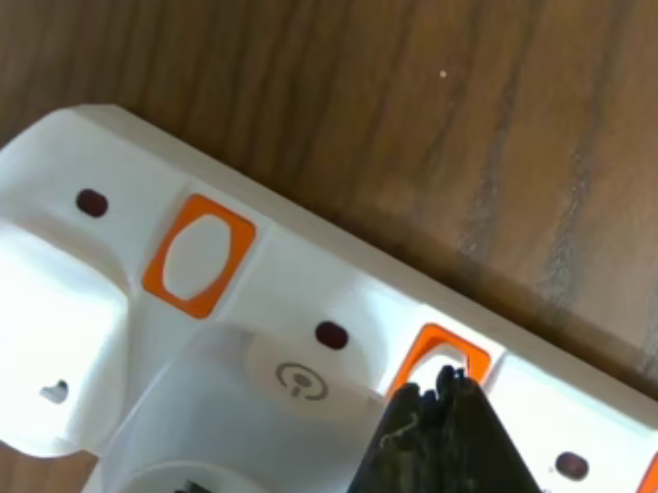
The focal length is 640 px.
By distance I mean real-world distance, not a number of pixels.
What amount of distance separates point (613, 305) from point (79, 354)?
11.7 centimetres

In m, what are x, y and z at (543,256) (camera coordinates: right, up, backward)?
(0.050, -0.002, -0.143)

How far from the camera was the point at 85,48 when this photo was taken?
15.7 centimetres

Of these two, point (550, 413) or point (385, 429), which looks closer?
point (385, 429)

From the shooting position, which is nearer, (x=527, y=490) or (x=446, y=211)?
(x=527, y=490)

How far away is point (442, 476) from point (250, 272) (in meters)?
0.073

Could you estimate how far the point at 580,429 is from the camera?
12.8cm

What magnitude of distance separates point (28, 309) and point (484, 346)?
0.308ft

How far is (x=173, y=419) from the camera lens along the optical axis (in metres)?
0.109

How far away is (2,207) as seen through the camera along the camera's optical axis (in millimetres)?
139

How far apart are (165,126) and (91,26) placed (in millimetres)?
29

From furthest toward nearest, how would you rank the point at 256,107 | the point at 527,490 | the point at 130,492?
1. the point at 256,107
2. the point at 130,492
3. the point at 527,490

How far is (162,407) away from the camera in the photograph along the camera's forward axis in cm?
11.1

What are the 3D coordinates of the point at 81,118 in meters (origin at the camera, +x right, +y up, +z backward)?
(-0.051, 0.027, -0.139)

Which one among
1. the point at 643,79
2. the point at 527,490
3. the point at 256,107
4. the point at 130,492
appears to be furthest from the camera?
the point at 256,107

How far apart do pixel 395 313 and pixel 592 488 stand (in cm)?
5.4

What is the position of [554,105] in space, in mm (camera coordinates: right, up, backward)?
(50, 31, -133)

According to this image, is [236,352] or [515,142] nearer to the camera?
[236,352]

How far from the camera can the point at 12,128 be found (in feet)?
0.546

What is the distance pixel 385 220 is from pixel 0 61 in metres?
0.101

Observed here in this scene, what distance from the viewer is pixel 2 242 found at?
139mm

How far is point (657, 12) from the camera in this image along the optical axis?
0.409 feet

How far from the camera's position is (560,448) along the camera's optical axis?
12.8 cm
